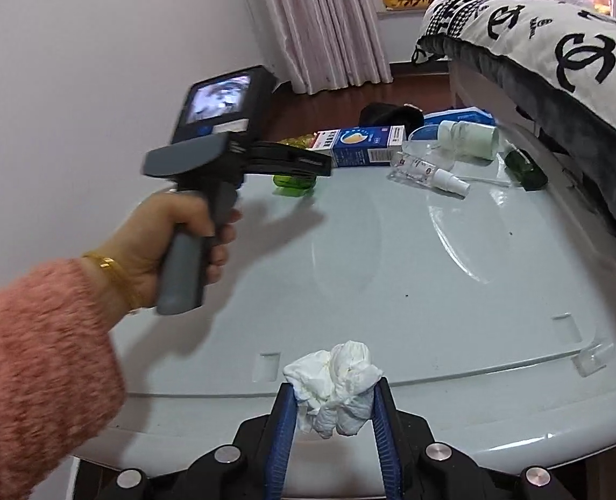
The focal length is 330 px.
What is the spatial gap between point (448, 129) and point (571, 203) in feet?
0.54

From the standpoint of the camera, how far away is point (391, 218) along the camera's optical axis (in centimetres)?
31.4

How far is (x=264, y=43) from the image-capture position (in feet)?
5.53

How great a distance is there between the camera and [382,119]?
403 mm

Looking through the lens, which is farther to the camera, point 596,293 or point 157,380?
point 157,380

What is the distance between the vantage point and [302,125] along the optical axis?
1.56m

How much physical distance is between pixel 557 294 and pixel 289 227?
10.34 inches

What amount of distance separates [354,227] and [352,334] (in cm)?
12.2

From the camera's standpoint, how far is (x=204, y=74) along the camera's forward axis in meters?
1.17

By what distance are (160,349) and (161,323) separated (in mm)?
33

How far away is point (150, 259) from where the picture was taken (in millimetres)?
201

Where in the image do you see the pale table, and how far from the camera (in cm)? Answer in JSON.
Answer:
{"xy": [439, 283], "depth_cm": 24.2}

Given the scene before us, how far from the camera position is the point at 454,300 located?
227mm

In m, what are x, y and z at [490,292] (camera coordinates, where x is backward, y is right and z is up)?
(-0.222, 0.138, -0.028)

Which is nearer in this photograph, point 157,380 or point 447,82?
point 157,380

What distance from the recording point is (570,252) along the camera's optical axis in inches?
8.74

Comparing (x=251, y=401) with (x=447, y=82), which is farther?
(x=447, y=82)

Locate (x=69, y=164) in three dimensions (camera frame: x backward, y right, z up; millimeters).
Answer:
(-620, -565, 232)
